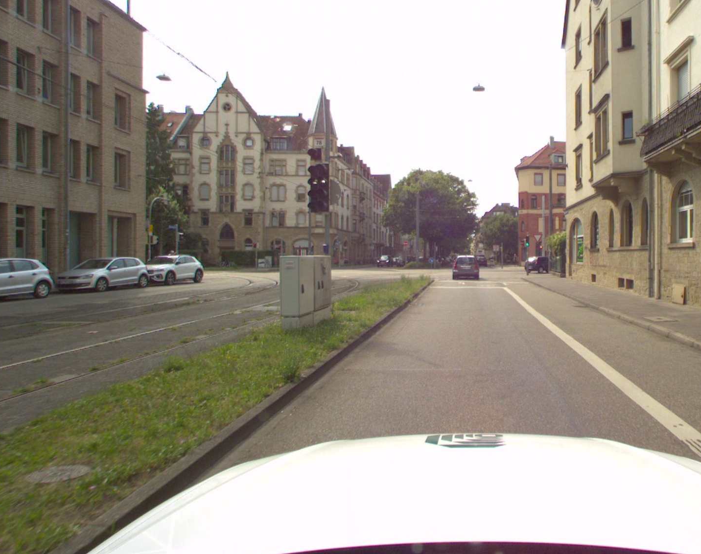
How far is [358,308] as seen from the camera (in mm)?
13431

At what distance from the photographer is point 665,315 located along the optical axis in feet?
34.4

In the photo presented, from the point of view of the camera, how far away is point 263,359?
672 cm

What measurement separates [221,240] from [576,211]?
52.7 meters

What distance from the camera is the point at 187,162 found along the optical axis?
70.5 m

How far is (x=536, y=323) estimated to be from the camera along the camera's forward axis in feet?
33.2

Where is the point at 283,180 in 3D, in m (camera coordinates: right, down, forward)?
(-8.34, -13.15, 68.37)

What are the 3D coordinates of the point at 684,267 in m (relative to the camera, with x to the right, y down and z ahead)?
(9.93, -0.23, 12.35)

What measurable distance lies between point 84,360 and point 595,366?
7312 millimetres

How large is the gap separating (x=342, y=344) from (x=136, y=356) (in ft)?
10.1

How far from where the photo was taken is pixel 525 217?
64813mm

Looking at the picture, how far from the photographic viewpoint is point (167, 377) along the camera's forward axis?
6.20m

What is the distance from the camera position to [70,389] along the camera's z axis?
6203 mm

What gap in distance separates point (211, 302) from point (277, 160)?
5462cm

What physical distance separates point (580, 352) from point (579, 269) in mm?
20645

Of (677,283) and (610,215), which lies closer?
(677,283)

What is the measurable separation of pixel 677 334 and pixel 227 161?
6612cm

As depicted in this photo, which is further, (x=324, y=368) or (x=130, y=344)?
(x=130, y=344)

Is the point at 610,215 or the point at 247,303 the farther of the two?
the point at 610,215

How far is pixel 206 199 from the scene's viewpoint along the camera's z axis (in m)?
69.1

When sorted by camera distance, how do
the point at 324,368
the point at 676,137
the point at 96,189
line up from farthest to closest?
the point at 96,189 → the point at 676,137 → the point at 324,368

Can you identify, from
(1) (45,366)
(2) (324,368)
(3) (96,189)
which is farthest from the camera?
(3) (96,189)

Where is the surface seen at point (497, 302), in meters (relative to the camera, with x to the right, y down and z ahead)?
(4.91, 0.85, 15.16)
